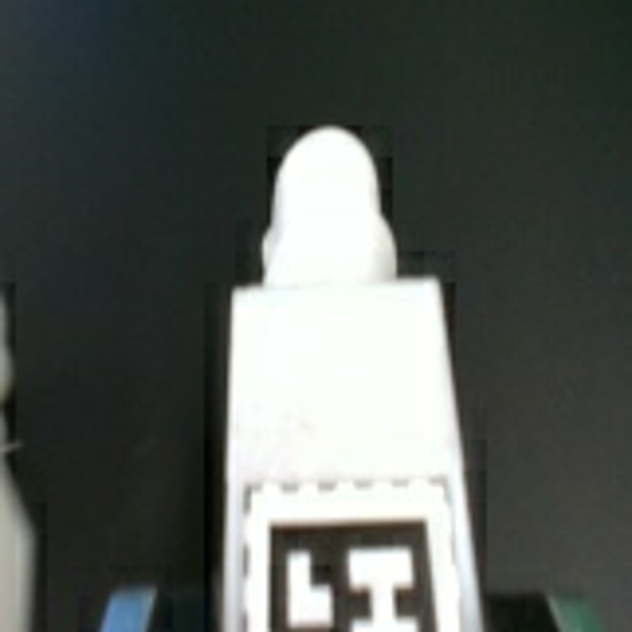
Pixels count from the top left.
[request] What's the z-distance of pixel 590,453 from the camera?
[reply] 14.2 cm
[request] Check whether the distance from the camera to pixel 516,484 exceeds 6 cm.
[reply] Yes
[request] Okay, pixel 84,567 versus pixel 524,92: which one's closer to the camera?
[reply] Pixel 84,567
[request] Estimate depth: pixel 41,174.
[reply] 16.9 cm
[request] What is the distance between the camera and pixel 84,217?
[reply] 16.4 cm
